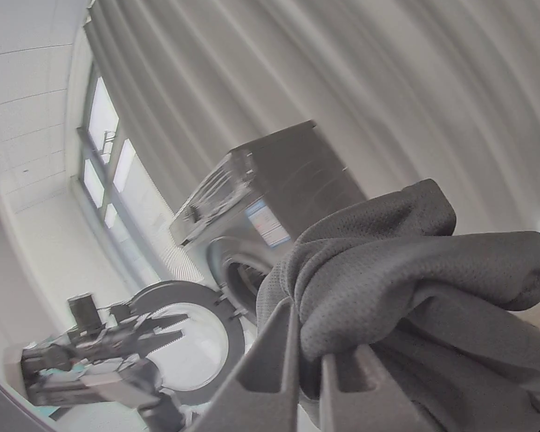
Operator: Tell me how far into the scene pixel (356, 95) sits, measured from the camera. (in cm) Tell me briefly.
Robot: Estimated at 69.2 centimetres.
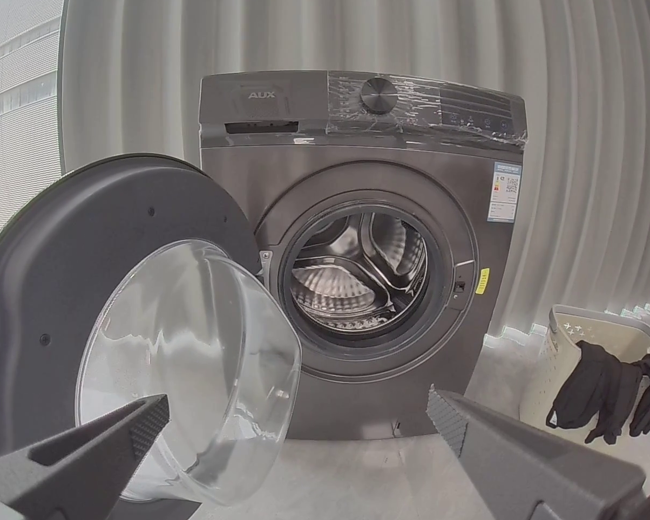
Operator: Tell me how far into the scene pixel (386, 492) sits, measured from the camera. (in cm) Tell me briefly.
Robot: Estimated at 54.5 centimetres.
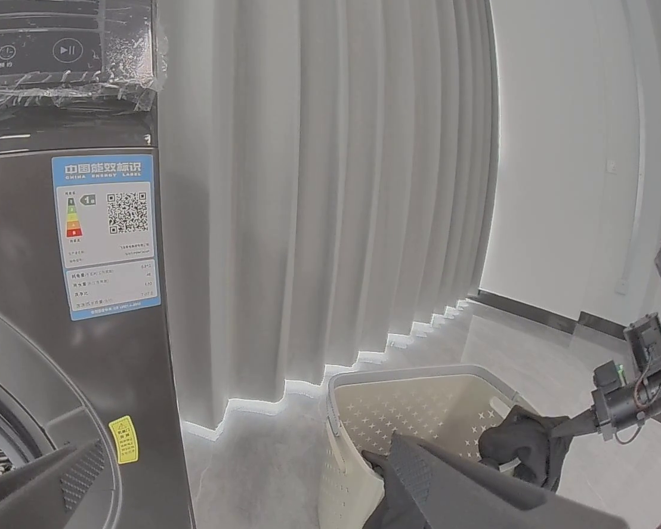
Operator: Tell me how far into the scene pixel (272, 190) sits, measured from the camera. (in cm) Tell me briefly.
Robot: Estimated at 78.6 centimetres.
